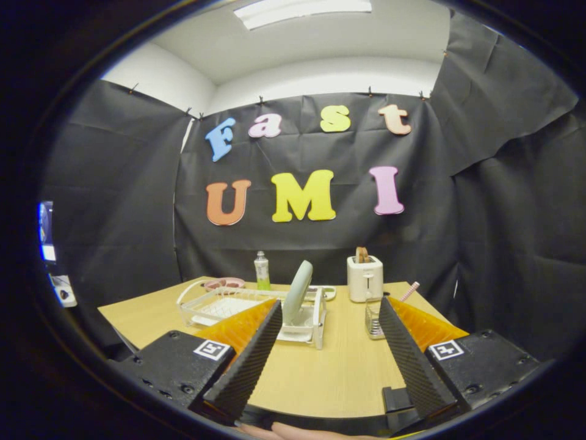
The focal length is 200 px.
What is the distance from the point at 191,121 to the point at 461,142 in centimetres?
187.3

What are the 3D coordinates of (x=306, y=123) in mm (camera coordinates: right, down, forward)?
(56, -707, 1122)

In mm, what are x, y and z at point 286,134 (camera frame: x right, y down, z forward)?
(-66, -618, 1138)

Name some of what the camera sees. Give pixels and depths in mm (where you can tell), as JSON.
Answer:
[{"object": "pink-handled utensil", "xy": [409, 291]}, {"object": "small clear basket", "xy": [373, 321]}, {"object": "pale plate", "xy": [298, 291], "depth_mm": 405}, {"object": "clear bottle", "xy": [261, 271]}, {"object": "light wooden desk", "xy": [328, 373]}, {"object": "white wire dish rack", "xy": [231, 305]}]

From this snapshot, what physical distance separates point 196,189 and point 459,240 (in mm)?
1671

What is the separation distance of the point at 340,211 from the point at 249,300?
678 millimetres

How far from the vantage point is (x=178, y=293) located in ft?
2.377

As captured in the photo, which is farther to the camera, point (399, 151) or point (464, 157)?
point (399, 151)

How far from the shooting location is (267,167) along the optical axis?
1.131 meters

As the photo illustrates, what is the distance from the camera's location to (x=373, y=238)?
0.971 m

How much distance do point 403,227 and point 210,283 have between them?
1069mm

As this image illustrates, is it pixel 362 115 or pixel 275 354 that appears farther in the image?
pixel 362 115

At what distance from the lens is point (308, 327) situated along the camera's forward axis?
367mm

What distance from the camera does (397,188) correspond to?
95.7cm

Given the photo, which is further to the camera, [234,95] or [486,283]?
[234,95]

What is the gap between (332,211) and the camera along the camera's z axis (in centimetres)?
102.9

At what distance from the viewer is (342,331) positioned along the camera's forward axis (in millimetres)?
442

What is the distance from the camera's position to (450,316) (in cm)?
78.1
